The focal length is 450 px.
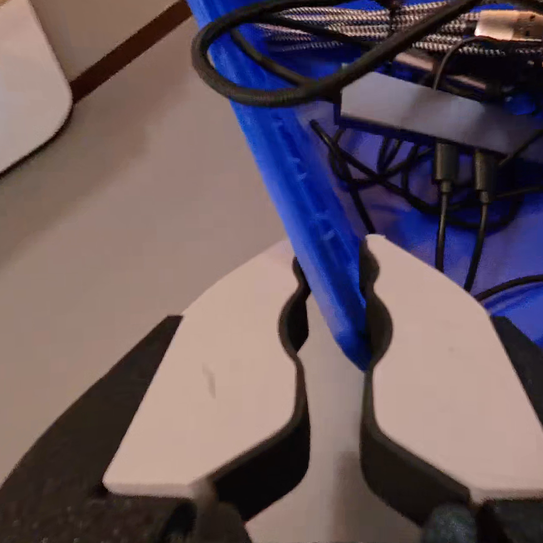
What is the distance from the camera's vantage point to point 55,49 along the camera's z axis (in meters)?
0.343

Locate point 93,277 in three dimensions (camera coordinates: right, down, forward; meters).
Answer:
(-0.094, 0.004, 0.264)

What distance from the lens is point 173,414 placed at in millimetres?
76

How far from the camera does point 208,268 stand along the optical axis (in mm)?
239

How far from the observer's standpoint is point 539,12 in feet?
0.525

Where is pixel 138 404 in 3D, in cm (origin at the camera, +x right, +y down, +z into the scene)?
(-2.1, 2.2, 7.8)

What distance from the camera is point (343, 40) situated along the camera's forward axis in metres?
0.209

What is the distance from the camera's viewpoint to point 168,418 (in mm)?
75

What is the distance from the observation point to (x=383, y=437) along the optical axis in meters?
0.067

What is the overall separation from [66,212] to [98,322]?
7.7cm

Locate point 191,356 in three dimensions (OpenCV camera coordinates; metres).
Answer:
(-0.014, 0.016, 0.087)

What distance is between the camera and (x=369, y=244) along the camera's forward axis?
4.58 inches

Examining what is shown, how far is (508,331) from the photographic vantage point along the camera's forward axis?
3.27 inches
